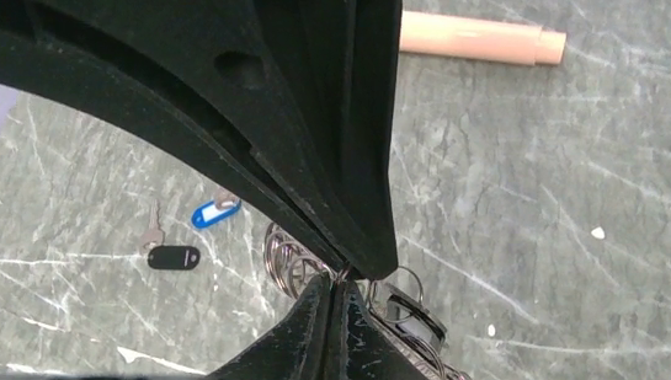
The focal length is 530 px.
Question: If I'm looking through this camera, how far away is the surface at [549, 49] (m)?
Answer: 0.436 m

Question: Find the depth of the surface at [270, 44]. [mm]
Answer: 108 mm

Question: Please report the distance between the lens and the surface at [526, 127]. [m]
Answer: 0.434 m

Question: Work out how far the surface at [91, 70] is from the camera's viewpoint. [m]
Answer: 0.095 m

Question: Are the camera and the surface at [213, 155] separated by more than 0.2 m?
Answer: Nope

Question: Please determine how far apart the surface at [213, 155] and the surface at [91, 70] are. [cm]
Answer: 3.0 cm

